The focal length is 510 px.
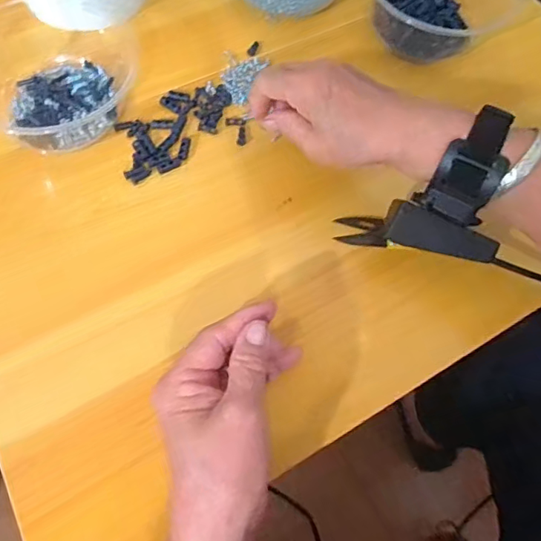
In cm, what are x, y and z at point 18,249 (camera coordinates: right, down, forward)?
(-18.6, -1.7, 36.5)

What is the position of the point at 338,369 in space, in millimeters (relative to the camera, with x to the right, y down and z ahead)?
(43, 62, 355)

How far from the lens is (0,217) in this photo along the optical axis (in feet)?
1.227

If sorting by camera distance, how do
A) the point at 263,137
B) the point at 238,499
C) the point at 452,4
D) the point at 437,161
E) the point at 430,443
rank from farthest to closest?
the point at 430,443 → the point at 452,4 → the point at 263,137 → the point at 437,161 → the point at 238,499

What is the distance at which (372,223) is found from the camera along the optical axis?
0.393 metres

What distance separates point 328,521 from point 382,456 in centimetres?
12.3

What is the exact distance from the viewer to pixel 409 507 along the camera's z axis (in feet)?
2.694

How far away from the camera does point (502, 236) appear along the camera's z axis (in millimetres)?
400

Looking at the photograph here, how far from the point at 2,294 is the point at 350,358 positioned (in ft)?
0.788

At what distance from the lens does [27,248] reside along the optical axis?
36.7 cm

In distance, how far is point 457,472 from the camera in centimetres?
81.1

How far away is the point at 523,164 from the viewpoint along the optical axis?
12.09 inches

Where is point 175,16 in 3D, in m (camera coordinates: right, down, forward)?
(-0.093, -0.246, 0.460)

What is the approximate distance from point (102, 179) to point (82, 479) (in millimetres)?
215

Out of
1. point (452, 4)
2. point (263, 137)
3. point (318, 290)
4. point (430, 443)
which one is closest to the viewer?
point (318, 290)

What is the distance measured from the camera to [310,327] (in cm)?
36.2

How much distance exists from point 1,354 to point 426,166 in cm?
29.8

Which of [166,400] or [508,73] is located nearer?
[166,400]

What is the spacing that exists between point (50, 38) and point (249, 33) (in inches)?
7.30

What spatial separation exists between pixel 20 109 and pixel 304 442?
32.9 cm

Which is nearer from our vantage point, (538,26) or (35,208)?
(35,208)

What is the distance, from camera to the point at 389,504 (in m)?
0.822

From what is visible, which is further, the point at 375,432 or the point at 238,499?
the point at 375,432
